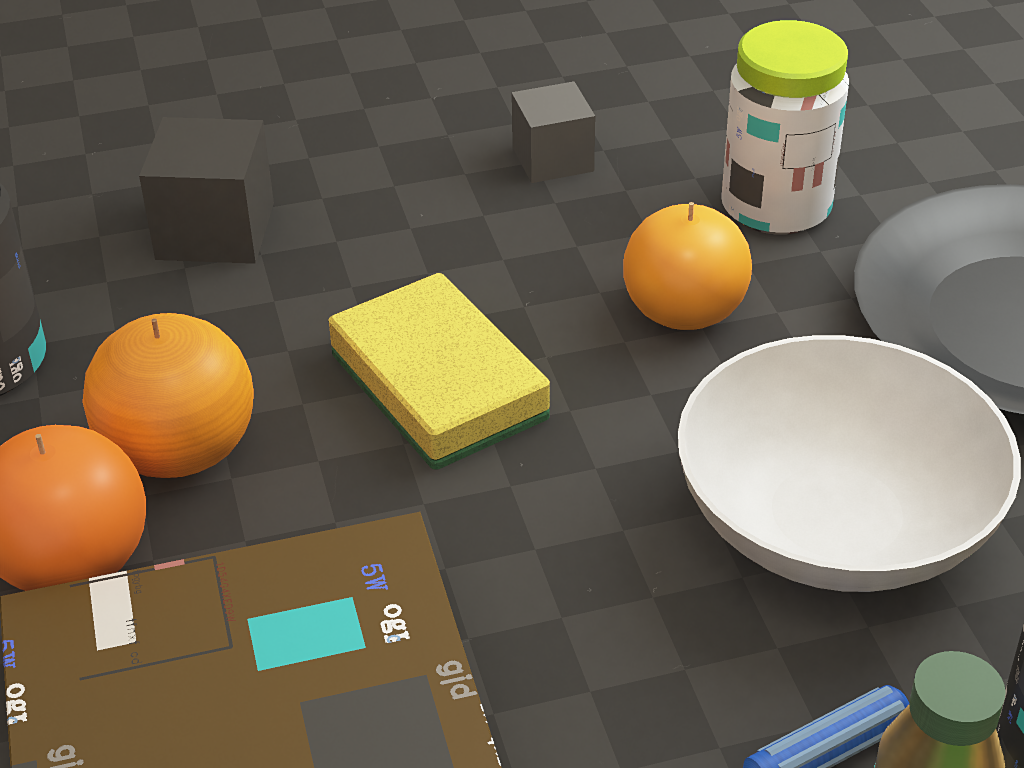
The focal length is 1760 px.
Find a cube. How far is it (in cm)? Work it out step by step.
Position in the image: (553, 132)
Edges: (545, 86), (561, 177)
Span in the image = √((561 − 545)² + (177 − 86)²) = 92 px
Physical span ≈ 5.5 cm
Depth = focal length × physical span ÷ span in the image = 1760 × 5.5 ÷ 92 = 105.2 cm
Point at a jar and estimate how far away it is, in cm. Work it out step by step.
Position in the image: (785, 126)
Edges: (773, 233), (796, 21)
Span in the image = √((796 − 773)² + (233 − 21)²) = 213 px
Physical span ≈ 11.7 cm
Depth = focal length × physical span ÷ span in the image = 1760 × 11.7 ÷ 213 = 96.7 cm
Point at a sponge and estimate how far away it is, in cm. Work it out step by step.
Position in the image: (439, 370)
Edges: (385, 415), (490, 323)
Span in the image = √((490 − 385)² + (415 − 323)²) = 140 px
Physical span ≈ 7.3 cm
Depth = focal length × physical span ÷ span in the image = 1760 × 7.3 ÷ 140 = 91.8 cm
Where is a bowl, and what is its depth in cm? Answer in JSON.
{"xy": [847, 461], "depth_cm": 85.5}
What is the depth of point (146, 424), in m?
0.810
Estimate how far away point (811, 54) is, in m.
0.939
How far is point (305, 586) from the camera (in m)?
0.761
